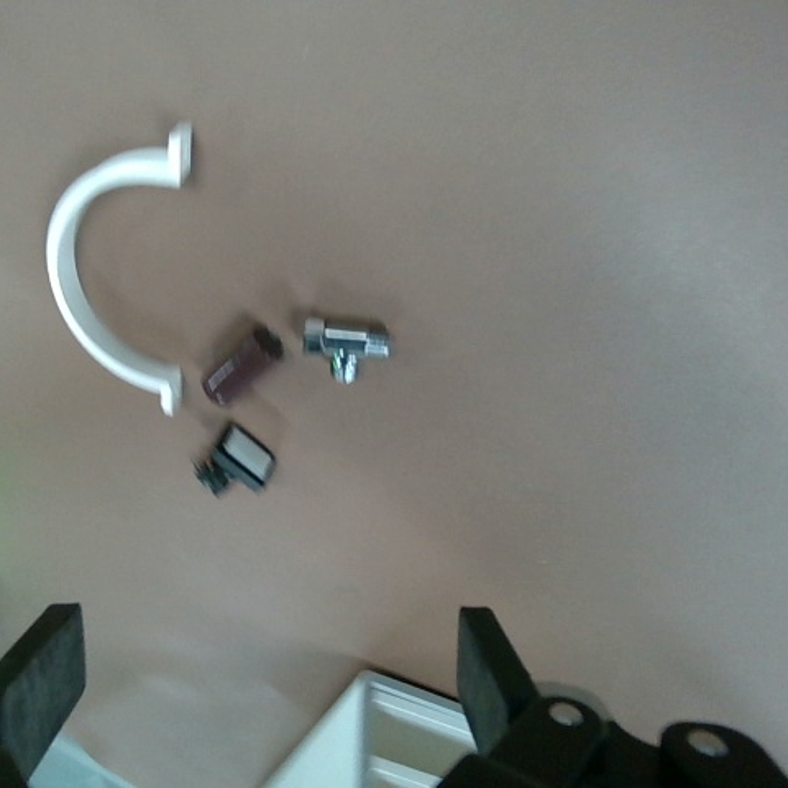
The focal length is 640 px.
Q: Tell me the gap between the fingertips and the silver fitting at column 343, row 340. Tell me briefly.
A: Looks like 29 centimetres.
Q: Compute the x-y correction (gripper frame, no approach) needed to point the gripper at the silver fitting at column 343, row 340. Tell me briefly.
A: It's 3 centimetres to the right and 8 centimetres up.
